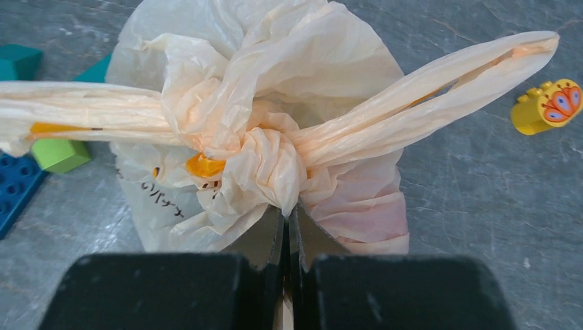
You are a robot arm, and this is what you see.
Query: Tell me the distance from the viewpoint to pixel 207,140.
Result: 13.6 cm.
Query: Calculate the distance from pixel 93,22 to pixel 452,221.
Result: 39.1 cm.
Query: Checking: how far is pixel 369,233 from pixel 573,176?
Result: 32.0 cm.
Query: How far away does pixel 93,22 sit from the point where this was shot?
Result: 26.9 cm.
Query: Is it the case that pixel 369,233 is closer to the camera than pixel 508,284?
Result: Yes.
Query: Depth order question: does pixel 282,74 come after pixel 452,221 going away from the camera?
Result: No.
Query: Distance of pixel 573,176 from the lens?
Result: 32.9 cm.
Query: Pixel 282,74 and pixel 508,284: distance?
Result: 31.6 cm.
